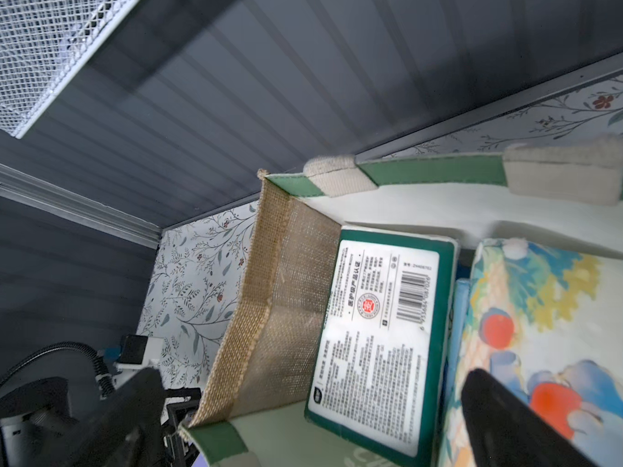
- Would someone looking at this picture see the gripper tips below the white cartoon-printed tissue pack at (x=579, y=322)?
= Yes
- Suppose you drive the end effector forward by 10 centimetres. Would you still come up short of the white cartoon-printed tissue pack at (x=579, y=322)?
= No
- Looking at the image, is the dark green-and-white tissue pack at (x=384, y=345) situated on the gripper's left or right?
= right
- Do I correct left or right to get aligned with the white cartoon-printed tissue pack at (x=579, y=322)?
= right
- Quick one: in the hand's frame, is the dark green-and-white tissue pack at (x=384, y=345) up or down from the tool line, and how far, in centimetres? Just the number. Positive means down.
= 8.5
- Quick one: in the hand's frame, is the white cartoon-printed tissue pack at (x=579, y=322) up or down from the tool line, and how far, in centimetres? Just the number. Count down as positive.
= 2.2
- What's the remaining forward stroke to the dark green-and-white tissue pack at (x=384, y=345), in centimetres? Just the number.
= 9.0
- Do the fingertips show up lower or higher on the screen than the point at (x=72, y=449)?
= Higher
